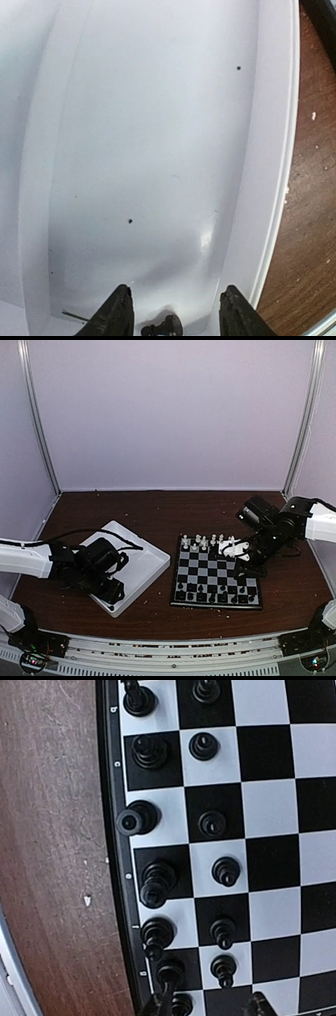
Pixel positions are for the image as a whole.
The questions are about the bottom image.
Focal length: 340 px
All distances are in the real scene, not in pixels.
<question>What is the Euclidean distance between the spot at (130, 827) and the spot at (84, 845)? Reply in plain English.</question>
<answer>Straight-line distance, the spot at (130, 827) to the spot at (84, 845): 2.7 in.</answer>
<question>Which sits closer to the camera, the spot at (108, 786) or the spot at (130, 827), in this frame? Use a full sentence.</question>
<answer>From the camera's viewpoint, the closer of the spot at (108, 786) and the spot at (130, 827) is the spot at (130, 827).</answer>
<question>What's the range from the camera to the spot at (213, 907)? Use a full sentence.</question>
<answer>From the viewpoint of this photo, the spot at (213, 907) is 7.6 in away.</answer>
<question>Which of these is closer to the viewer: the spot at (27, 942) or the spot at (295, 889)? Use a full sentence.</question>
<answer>In this photo, of the spot at (27, 942) and the spot at (295, 889), the one closer to the camera is the spot at (295, 889).</answer>
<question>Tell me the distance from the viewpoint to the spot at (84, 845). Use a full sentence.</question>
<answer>Measured from the camera, the spot at (84, 845) is 8.3 in away.</answer>
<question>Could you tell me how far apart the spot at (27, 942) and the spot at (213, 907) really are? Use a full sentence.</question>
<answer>As the crow flies, the spot at (27, 942) to the spot at (213, 907) is 5.3 in.</answer>
